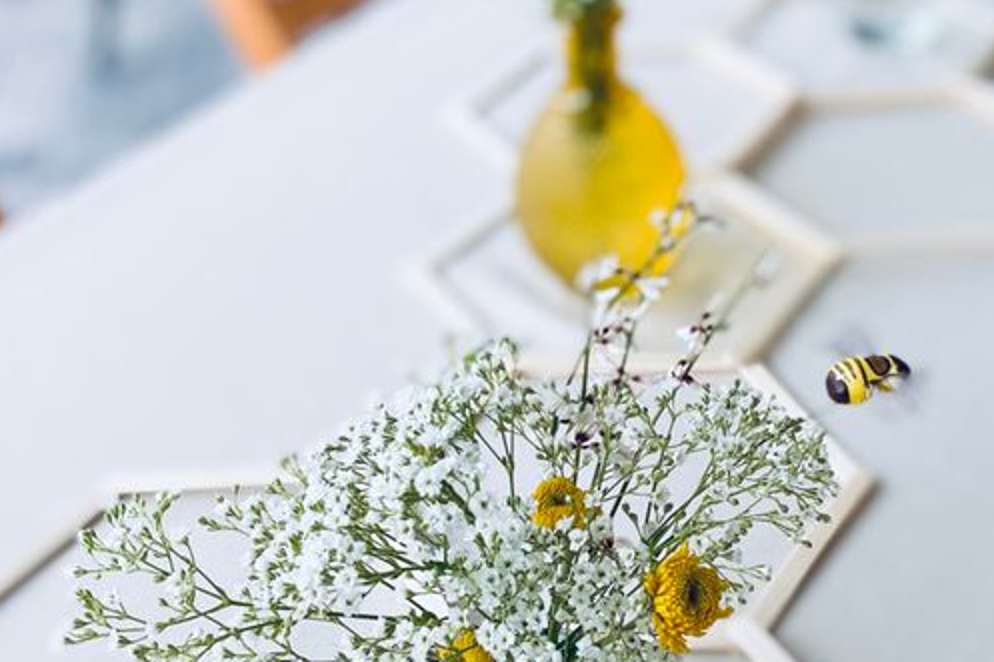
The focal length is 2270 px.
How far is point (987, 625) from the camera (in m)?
0.77
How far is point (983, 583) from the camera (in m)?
0.78
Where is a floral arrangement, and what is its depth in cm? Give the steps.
Pixel: (477, 563)
Edges: (75, 641), (825, 461)
Apparent span = sqrt((825 - 75)^2 + (641 - 461)^2) = 771 px
Physical span ≈ 20.0 cm
Distance = focal length * physical span / apparent span = 2270 * 20.0 / 771 = 58.9 cm
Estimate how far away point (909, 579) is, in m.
0.79
